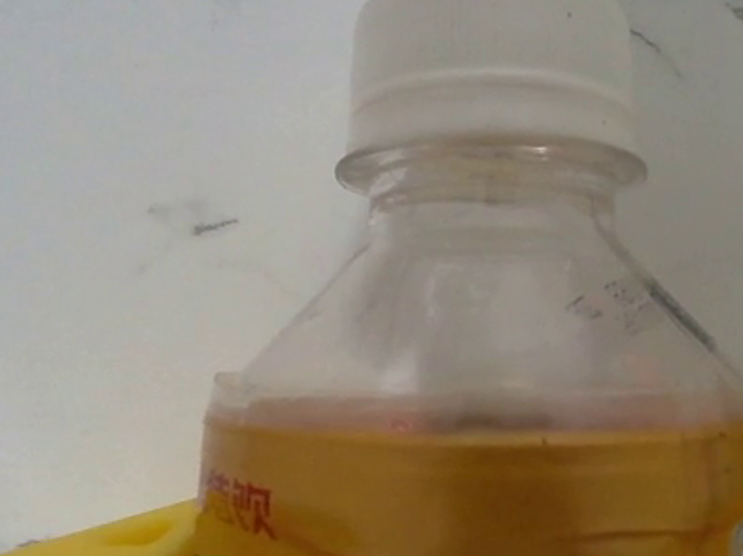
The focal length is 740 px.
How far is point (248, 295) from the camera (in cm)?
10.7
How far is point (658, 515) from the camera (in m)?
0.063
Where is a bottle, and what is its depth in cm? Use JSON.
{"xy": [492, 524], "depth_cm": 6.1}
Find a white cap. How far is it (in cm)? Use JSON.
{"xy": [475, 48], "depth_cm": 8.4}
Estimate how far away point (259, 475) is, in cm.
6.8
